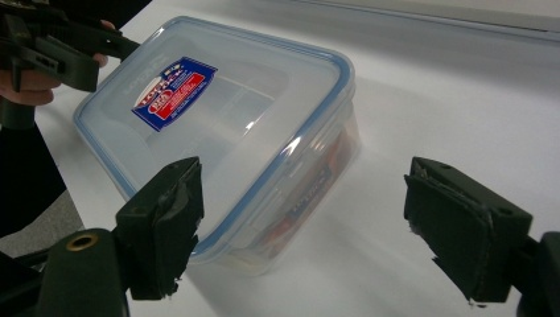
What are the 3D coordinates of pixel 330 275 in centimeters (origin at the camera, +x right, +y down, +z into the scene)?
(2.9, 6.5, 16.0)

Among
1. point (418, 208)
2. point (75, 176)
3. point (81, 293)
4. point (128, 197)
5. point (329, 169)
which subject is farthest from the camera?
point (75, 176)

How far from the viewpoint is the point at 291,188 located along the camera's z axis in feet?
0.43

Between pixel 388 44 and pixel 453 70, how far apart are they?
56 mm

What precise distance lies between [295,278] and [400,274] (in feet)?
0.19

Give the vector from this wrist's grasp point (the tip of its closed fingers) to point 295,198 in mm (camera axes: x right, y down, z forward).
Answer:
(-1, 14, 32)

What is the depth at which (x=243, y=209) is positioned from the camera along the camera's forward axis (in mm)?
119

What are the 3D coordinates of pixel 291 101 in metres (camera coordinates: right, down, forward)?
(0.006, -0.028, 0.139)

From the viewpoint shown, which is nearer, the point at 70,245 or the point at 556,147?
the point at 70,245

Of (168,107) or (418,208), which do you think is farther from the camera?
(168,107)

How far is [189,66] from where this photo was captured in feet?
0.61

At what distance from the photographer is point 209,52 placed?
186 millimetres

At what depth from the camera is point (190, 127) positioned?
0.504 feet

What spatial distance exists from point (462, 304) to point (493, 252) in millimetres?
91

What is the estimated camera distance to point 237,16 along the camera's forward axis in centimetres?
34.0

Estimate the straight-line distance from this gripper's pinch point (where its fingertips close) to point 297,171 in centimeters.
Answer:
1.7

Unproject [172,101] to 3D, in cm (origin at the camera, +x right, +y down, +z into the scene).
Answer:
(-6.4, -3.4, 17.1)

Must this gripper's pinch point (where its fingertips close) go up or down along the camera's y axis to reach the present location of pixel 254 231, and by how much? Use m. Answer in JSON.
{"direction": "down", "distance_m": 0.026}

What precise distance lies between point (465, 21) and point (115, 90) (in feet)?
0.85

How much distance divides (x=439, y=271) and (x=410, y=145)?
0.245ft

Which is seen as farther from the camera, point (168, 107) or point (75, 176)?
point (75, 176)

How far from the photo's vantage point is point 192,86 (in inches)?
6.78

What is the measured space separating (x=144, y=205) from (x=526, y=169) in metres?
0.18

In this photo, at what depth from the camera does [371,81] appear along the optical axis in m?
0.22

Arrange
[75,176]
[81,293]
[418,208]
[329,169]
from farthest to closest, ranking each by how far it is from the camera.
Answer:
[75,176] > [329,169] > [418,208] > [81,293]

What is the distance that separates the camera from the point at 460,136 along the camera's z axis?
0.17 m

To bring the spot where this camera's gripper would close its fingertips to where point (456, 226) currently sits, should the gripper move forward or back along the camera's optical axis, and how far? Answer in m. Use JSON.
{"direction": "back", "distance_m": 0.039}
